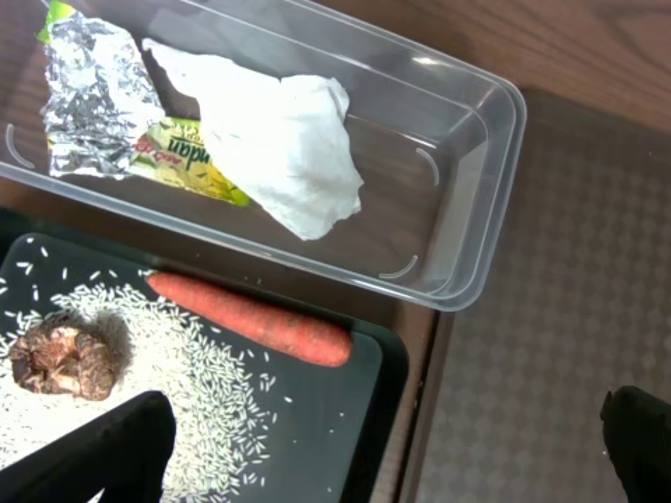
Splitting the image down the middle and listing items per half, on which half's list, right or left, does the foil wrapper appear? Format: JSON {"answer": "left"}
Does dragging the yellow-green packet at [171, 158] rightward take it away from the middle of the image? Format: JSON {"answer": "no"}
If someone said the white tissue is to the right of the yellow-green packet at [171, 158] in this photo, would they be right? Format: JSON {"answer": "yes"}
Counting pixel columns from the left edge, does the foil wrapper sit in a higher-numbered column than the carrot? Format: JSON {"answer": "no"}
